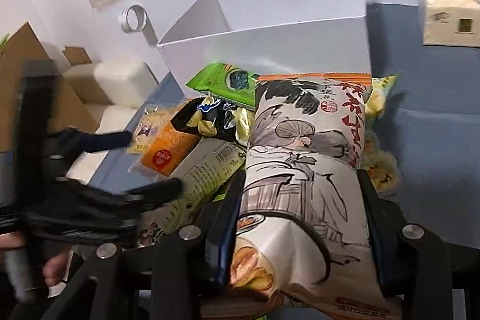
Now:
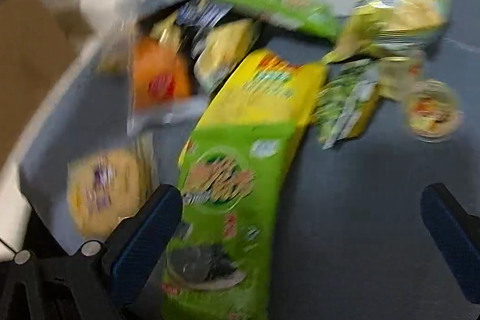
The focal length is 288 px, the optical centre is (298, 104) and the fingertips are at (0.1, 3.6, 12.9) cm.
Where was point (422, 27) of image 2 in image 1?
[365, 113]
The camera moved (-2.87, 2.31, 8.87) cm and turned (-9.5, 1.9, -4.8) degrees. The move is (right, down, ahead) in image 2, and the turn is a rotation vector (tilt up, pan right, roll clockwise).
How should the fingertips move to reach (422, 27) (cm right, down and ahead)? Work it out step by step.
Match in image 1: (365, 113)
Lens distortion: too large to triangulate
Depth ≈ 18.2 cm
Right of the camera ≈ 8.6 cm
Down from the camera ≈ -5.4 cm
Offset = (right, down, depth) − fingertips = (8.6, -5.4, 18.2) − (0.1, 3.6, 12.9) = (8.5, -9.0, 5.3) cm
If I closed now, would that point be between the fingertips? no
